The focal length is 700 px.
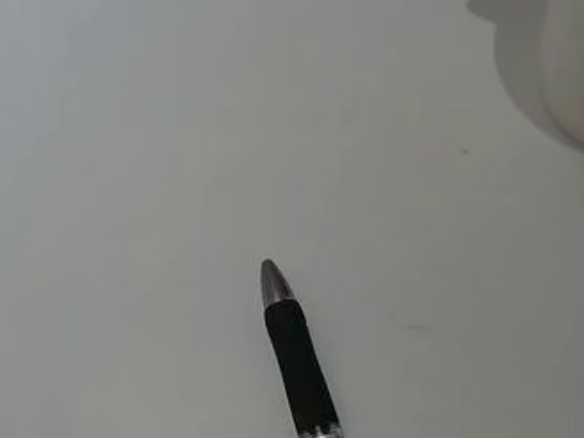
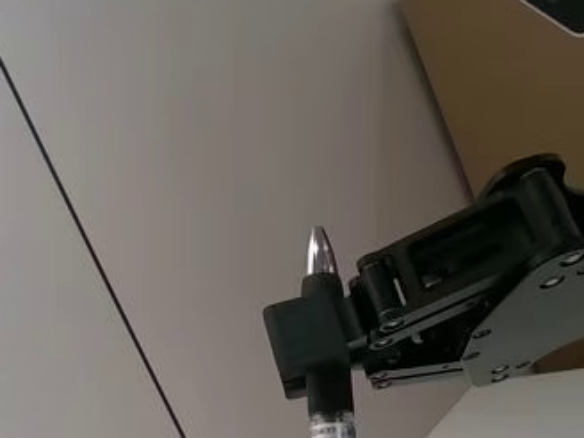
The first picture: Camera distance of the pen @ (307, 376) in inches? Approximately 7.3 inches.
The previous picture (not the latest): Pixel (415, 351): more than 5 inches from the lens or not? Yes.
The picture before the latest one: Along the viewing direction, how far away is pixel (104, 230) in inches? 8.8 inches from the camera.
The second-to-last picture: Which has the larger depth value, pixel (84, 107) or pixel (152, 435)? Pixel (84, 107) sits farther back.
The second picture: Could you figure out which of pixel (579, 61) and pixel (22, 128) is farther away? Pixel (579, 61) is further away.
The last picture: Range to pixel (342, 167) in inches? The depth is 31.7 inches.
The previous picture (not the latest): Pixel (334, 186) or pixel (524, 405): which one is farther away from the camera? I think pixel (334, 186).
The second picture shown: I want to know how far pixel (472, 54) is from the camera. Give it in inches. About 35.2 inches.
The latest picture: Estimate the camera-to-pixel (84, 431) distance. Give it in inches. Depth: 20.1 inches.
